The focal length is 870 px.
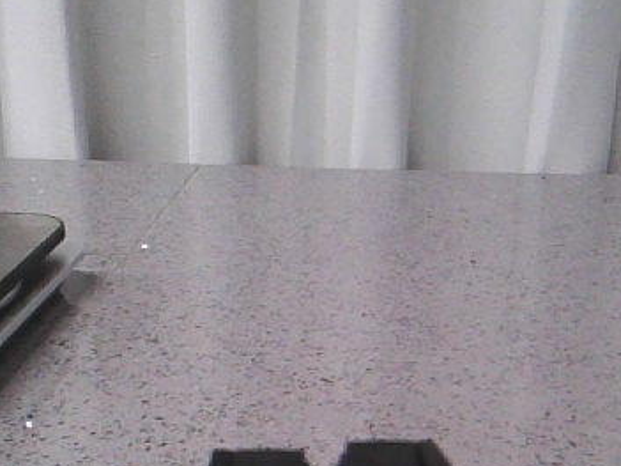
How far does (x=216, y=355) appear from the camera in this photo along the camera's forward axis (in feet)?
1.289

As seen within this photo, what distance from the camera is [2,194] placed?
635mm

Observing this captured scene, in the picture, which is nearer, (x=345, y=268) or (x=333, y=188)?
(x=345, y=268)

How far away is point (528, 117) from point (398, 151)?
108mm

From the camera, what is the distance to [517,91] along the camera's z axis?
71.5 cm

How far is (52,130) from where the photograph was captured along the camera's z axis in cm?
73.4

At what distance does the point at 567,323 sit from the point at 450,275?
0.264 ft

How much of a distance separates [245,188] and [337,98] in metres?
0.122

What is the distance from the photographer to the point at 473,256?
0.526 meters

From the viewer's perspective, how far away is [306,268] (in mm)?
501

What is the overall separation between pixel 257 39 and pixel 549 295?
1.174 ft

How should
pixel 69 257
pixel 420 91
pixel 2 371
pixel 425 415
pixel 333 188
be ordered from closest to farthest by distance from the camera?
pixel 425 415
pixel 2 371
pixel 69 257
pixel 333 188
pixel 420 91

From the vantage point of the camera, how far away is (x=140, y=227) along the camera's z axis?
1.855 feet

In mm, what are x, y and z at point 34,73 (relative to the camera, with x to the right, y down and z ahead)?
(-226, -130, 721)

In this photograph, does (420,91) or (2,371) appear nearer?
(2,371)

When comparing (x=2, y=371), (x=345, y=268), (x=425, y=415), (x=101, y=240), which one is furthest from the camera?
(x=101, y=240)

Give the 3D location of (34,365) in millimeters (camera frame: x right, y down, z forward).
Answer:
(-121, 58, 379)

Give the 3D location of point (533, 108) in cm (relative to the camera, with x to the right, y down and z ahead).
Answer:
(18.0, -10.0, 71.4)

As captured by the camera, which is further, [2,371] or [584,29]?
[584,29]

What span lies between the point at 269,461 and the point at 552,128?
0.655 m

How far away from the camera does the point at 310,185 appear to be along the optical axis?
2.205ft

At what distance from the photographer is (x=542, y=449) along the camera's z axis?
1.066 feet

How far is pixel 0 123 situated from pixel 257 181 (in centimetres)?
24.5
